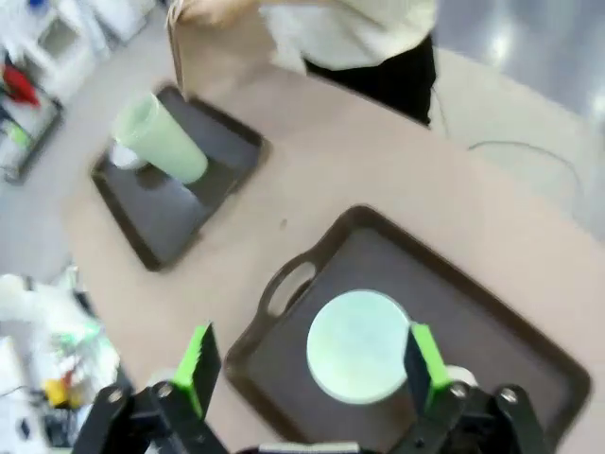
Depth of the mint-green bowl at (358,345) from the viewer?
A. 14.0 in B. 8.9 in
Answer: A.
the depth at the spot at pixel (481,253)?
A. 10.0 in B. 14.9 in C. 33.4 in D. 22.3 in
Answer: B.
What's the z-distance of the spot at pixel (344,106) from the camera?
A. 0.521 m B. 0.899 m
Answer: A.
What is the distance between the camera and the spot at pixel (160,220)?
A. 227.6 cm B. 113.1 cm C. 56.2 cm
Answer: C.
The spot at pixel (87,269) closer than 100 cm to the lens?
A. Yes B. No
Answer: A.
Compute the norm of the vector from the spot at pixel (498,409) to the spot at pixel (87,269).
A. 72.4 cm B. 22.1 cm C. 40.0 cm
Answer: A.
